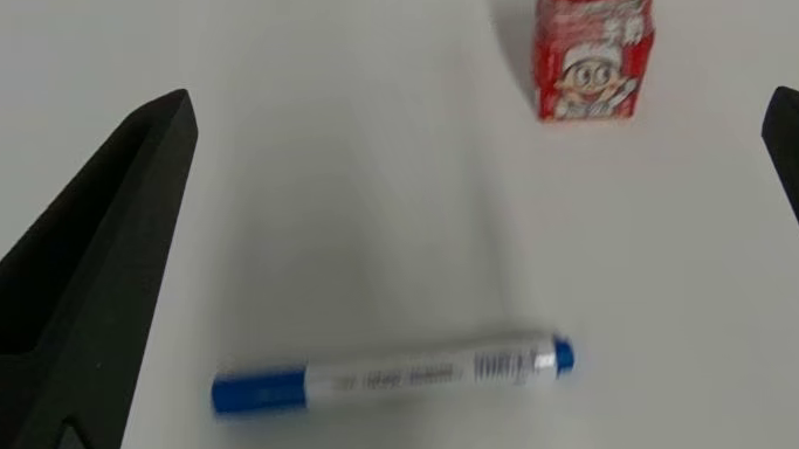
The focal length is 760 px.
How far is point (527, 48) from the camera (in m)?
0.416
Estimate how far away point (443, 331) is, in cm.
32.0
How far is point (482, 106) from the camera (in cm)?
39.3
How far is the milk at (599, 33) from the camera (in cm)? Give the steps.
Real span ~ 5.3 cm
Edges: (535, 30), (653, 36)
Span in pixels = sqrt((653 - 535)**2 + (36 - 30)**2) = 118 px
Depth = focal length * real span / span in pixels = 760 * 5.3 / 118 = 34.1 cm
